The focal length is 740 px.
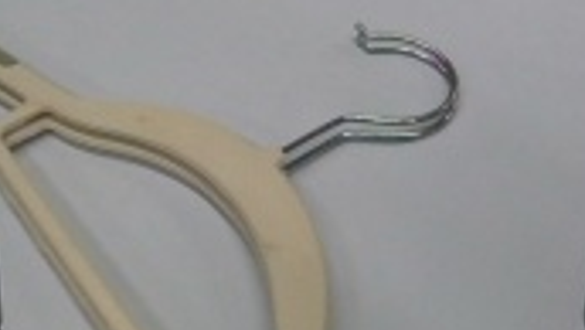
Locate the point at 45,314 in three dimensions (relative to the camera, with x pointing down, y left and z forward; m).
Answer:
(0.044, 0.073, 0.212)

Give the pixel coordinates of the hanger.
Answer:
[256, 175]

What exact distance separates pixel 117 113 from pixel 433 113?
10.8cm

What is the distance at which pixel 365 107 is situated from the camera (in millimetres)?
264

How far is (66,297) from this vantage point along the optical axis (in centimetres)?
21.6

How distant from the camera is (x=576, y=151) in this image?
24.7cm

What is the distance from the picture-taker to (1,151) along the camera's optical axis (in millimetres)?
245

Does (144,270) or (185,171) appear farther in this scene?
(185,171)

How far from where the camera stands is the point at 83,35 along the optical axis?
296 millimetres

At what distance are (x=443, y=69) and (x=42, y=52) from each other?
0.16 metres

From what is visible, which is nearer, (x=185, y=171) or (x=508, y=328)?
(x=508, y=328)

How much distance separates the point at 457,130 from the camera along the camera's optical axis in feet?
0.83

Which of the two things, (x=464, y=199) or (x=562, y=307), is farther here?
(x=464, y=199)

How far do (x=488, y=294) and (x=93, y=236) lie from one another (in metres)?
0.12

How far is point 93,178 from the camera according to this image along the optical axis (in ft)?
0.81

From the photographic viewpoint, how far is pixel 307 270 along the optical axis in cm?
21.4

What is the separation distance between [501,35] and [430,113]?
0.05 metres

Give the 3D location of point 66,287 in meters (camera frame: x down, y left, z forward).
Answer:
(0.037, 0.068, 0.216)
